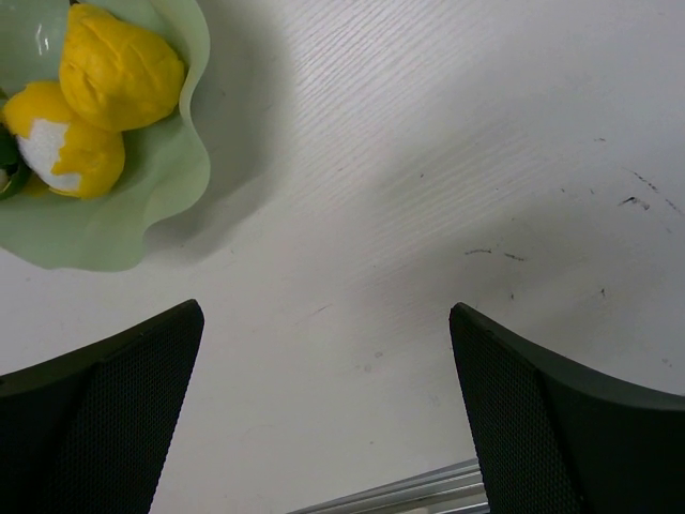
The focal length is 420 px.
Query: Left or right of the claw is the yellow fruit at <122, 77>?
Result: left
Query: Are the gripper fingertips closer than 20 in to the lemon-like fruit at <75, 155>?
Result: yes
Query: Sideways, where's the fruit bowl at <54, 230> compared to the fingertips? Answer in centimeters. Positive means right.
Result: -19.2
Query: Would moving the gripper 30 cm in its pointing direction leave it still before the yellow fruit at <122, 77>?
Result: no
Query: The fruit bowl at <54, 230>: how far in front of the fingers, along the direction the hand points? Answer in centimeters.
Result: 11.3
